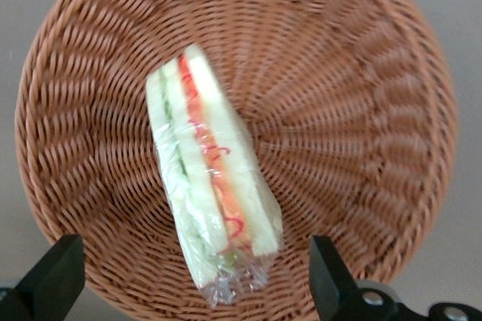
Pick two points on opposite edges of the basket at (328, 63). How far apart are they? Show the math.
Real span ≈ 28.9 cm
Edge pixels: (46, 236), (421, 14)
Apparent span = √((421 − 46)² + (236 − 14)²) = 436 px
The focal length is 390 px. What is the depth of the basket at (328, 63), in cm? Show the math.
Distance from the camera = focal length × real span ÷ apparent span = 390 × 28.9 ÷ 436 = 25.9 cm
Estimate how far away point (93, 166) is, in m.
0.297
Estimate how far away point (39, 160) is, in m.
0.265
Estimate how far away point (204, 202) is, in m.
0.196
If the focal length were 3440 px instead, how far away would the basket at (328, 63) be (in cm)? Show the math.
Distance from the camera = focal length × real span ÷ apparent span = 3440 × 28.9 ÷ 436 = 228.0 cm
